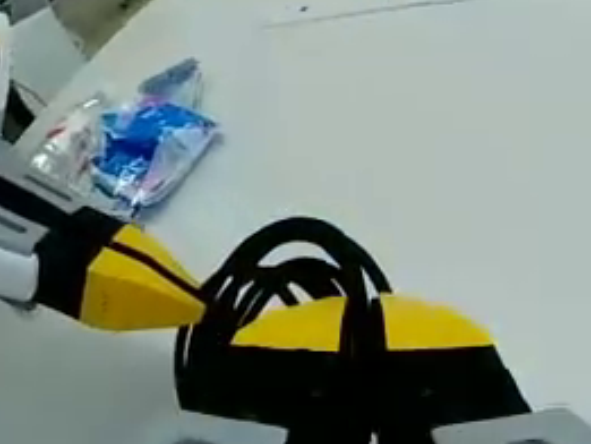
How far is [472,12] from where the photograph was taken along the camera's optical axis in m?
0.369

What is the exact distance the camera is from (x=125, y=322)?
177 mm

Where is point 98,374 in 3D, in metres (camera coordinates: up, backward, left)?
(-0.120, -0.320, 0.143)

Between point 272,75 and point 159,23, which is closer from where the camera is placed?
point 272,75

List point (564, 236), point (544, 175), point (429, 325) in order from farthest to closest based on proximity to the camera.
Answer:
point (544, 175)
point (564, 236)
point (429, 325)

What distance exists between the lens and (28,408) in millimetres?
328

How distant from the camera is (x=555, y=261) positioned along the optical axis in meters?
0.216

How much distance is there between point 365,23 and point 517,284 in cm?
32.1

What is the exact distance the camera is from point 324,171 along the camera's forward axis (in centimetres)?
34.0

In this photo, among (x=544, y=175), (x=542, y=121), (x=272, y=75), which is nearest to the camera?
(x=544, y=175)

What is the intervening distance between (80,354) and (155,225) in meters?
0.129

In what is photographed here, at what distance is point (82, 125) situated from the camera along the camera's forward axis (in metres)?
0.513

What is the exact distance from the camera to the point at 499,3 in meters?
0.360

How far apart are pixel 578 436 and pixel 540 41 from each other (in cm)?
33.4

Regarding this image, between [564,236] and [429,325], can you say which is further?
[564,236]

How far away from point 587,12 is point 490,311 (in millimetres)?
255

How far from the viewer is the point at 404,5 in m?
0.428

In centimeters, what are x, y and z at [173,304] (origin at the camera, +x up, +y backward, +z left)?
(-3.4, -18.1, 4.7)

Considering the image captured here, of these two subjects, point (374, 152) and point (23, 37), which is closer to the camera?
point (374, 152)

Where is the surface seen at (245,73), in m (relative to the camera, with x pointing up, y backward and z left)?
(0.155, -0.488, 0.054)

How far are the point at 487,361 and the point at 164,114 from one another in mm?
432

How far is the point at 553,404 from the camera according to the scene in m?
0.179

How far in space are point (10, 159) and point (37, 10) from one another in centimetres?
292.6
